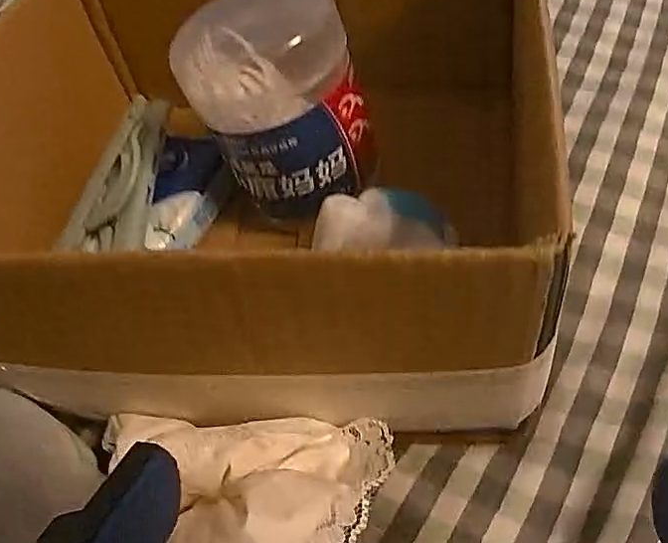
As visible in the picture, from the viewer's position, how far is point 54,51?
256 mm

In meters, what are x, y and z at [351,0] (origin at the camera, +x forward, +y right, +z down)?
(0.259, 0.005, -0.122)

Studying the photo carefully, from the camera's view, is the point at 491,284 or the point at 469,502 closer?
the point at 491,284

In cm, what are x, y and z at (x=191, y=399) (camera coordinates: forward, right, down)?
(16.8, -4.1, 3.5)

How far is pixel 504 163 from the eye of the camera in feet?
0.832

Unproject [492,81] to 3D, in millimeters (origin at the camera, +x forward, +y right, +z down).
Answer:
(275, 74, -91)

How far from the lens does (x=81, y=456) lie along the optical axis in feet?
0.580

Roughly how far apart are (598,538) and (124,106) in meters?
0.301

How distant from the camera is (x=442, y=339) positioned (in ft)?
0.417

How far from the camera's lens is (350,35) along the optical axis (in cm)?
27.3

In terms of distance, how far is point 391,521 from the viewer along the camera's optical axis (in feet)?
0.599

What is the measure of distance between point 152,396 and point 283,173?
9.7cm

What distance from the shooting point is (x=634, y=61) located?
274 millimetres

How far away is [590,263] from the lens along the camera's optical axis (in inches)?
8.67

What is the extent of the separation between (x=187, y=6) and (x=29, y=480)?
8.59 inches

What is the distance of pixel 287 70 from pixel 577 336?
0.136m

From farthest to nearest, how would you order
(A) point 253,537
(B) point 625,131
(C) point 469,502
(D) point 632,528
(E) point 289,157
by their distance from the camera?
(B) point 625,131 > (E) point 289,157 > (C) point 469,502 > (D) point 632,528 > (A) point 253,537

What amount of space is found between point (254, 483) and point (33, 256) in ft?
0.240

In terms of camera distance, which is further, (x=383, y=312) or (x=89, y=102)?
(x=89, y=102)

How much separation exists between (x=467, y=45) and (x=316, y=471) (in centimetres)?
20.5

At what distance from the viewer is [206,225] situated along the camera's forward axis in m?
0.258

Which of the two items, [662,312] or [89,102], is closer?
[662,312]

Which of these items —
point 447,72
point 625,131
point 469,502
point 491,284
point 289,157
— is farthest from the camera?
point 447,72
